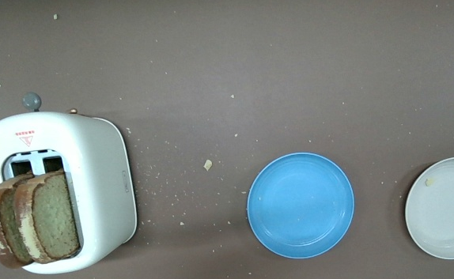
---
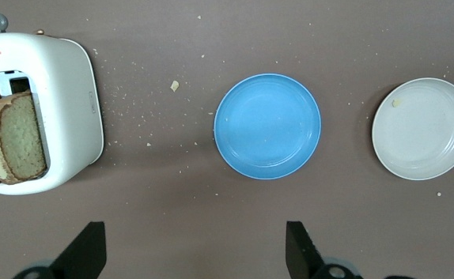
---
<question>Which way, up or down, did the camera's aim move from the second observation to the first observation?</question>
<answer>up</answer>
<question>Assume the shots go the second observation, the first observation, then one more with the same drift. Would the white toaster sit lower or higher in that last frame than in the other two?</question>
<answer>lower</answer>
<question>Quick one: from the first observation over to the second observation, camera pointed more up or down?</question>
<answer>down</answer>
